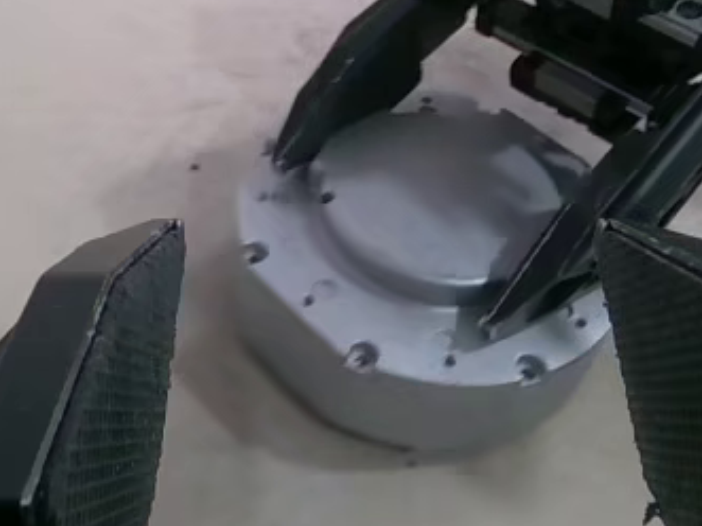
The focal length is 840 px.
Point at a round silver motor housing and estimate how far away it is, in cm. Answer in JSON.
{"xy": [378, 249], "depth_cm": 17.4}
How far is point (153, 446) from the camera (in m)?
0.088
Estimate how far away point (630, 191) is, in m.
0.164
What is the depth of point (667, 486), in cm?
8.4
